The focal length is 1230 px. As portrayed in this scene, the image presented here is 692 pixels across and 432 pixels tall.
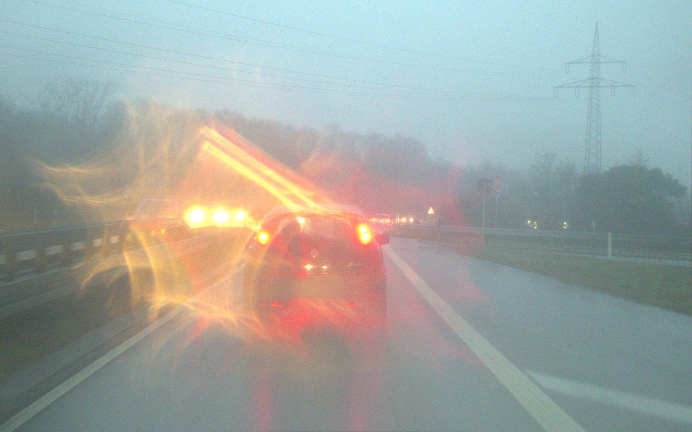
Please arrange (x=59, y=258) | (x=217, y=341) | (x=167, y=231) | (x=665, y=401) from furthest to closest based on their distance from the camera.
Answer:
1. (x=167, y=231)
2. (x=59, y=258)
3. (x=217, y=341)
4. (x=665, y=401)

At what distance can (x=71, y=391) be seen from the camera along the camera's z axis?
32.5ft

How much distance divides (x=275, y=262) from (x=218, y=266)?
1.95ft

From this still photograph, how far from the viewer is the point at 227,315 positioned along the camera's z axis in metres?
12.8

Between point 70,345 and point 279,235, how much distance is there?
2.46 meters

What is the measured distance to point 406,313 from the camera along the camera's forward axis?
509 inches

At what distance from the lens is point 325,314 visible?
12.9 metres

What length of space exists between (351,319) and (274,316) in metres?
0.81

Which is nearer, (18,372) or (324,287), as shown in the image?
(18,372)

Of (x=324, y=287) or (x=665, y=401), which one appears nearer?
(x=665, y=401)

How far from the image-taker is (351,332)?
12.9m

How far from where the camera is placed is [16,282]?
41.8 feet

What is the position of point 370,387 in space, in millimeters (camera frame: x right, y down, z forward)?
(282, 1822, 12857)

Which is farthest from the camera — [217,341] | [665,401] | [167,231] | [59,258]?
[167,231]

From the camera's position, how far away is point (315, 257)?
1293 centimetres

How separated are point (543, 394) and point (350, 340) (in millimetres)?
3603

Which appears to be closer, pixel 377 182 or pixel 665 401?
pixel 665 401

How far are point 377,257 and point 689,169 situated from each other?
21.5 feet

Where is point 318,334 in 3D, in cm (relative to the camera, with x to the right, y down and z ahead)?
(-27, 128, 1289)

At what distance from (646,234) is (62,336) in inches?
346

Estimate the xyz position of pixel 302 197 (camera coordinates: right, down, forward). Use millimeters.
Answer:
(-428, -143, 12985)

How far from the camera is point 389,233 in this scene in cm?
1275

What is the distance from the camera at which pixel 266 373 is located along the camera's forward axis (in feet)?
42.5
